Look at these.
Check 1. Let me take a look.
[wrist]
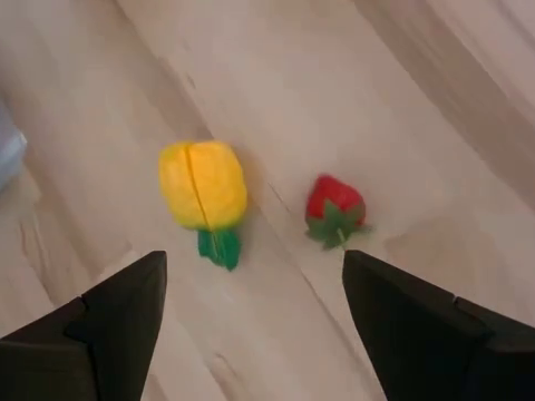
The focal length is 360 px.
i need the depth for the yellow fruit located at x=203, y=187 I'd estimate 193 mm.
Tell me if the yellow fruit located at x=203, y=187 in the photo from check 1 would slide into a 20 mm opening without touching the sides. no
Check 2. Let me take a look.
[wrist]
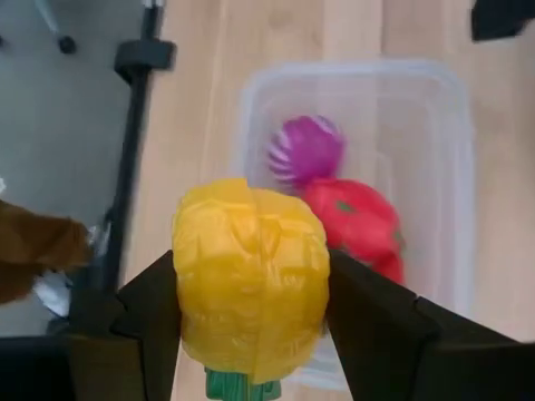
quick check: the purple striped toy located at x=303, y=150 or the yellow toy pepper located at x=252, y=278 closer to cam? It looks like the yellow toy pepper is nearer.
